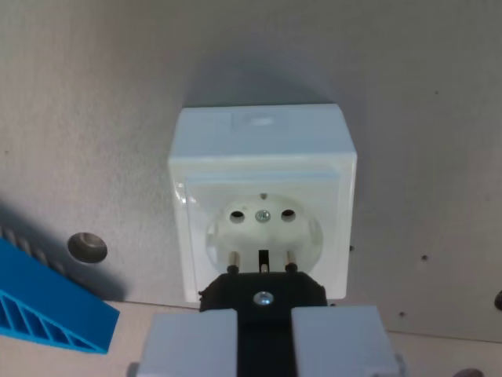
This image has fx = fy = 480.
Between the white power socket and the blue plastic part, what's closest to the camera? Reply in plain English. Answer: That would be the white power socket.
